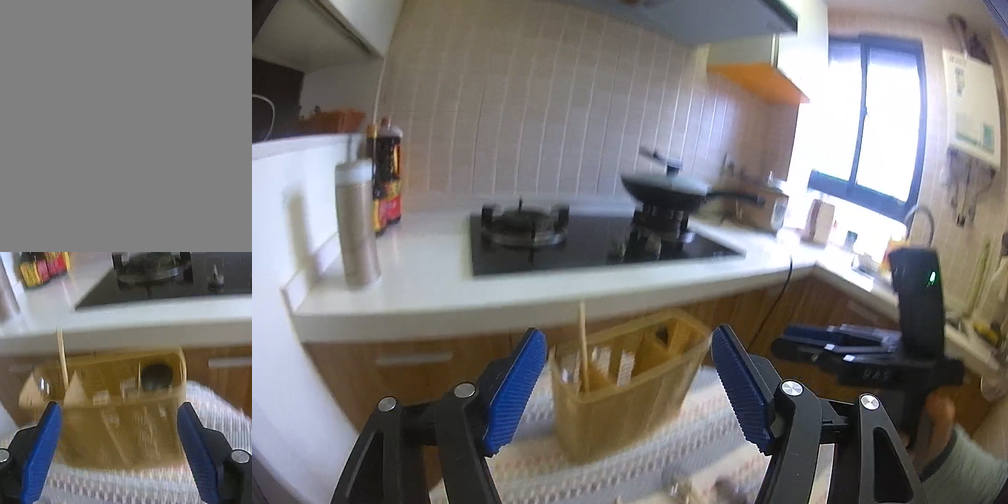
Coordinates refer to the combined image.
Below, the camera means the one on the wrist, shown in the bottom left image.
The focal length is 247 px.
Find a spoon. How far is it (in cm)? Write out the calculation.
Pixel: (154, 378)
Opposite edges: (140, 377), (173, 374)
Apparent size = sqrt((173 - 140)^2 + (377 - 374)^2) = 33 px
True size ≈ 3.7 cm
Distance from the camera = focal length * true size / apparent size = 247 * 3.7 / 33 = 27.7 cm
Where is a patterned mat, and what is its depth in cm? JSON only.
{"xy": [175, 503], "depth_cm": 25.2}
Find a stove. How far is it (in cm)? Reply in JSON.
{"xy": [222, 280], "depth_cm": 47.2}
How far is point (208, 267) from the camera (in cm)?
59.9
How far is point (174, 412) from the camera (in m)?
0.234
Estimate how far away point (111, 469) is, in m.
0.315
